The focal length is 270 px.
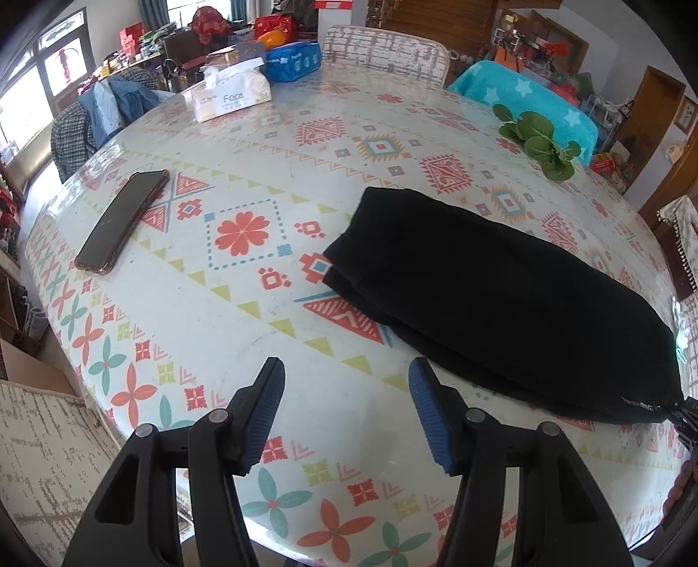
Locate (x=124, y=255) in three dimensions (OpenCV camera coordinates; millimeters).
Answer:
(-237, -39, 212)

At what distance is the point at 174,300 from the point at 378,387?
180 mm

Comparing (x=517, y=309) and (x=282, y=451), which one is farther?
(x=517, y=309)

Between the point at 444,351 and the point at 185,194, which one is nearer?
the point at 444,351

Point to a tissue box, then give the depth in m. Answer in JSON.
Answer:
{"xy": [234, 94], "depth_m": 0.335}

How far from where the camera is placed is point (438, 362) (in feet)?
0.616

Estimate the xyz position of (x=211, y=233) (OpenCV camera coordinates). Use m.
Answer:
(-0.131, -0.057, 0.231)

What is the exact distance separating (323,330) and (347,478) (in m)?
0.108

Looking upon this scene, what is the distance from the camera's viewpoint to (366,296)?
0.624 ft

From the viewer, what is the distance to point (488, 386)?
179mm

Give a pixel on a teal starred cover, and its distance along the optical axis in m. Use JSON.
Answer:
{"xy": [524, 94], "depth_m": 0.475}

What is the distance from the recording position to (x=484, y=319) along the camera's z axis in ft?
0.635

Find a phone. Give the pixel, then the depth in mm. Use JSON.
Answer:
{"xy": [122, 220], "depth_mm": 221}

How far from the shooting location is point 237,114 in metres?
0.357

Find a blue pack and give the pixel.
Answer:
(292, 61)

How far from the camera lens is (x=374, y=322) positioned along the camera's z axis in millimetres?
202

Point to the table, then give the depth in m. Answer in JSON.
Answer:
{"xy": [244, 314], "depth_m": 0.196}

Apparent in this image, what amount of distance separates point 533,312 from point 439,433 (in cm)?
18.9

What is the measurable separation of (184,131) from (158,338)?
37.0 cm

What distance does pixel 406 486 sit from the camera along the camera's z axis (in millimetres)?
144

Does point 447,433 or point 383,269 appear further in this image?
point 383,269

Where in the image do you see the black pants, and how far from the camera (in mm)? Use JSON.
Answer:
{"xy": [502, 288], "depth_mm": 208}

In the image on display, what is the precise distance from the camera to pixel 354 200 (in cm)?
26.2
